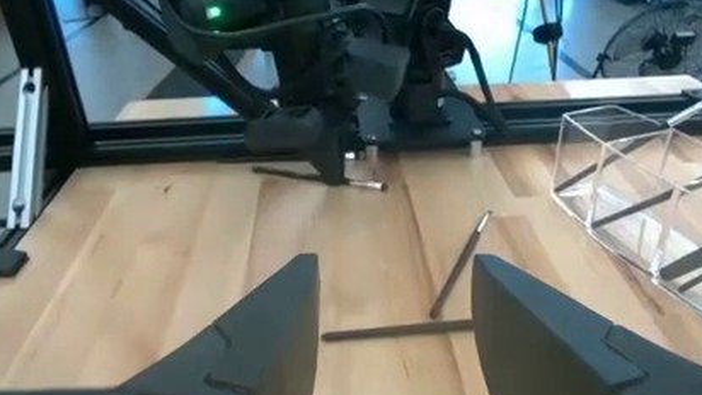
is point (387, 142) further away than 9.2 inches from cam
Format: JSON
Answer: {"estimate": true}
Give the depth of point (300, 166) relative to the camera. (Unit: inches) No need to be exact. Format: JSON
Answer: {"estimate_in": 22}
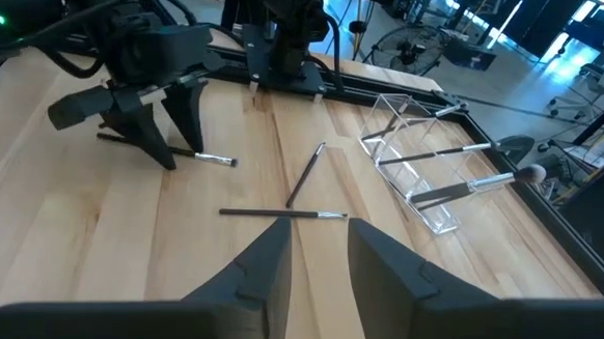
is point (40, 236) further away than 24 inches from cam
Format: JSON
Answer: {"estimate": false}
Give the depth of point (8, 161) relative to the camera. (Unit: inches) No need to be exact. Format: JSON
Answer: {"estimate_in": 12}
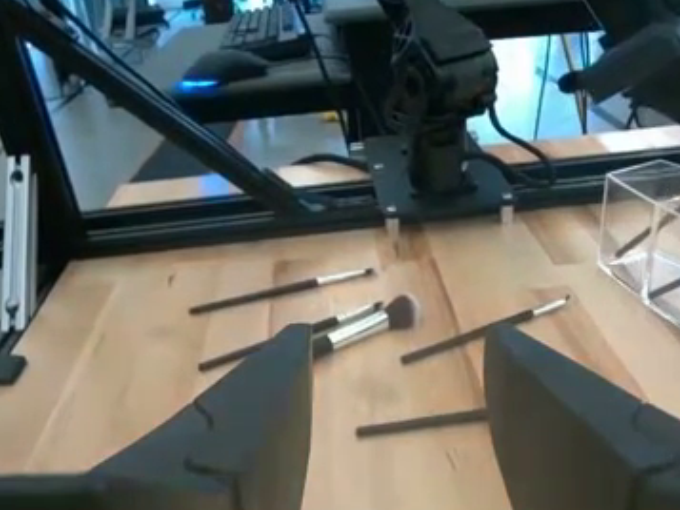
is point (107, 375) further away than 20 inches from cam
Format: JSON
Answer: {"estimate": false}
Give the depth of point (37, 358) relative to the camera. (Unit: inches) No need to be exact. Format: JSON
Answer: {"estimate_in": 18}
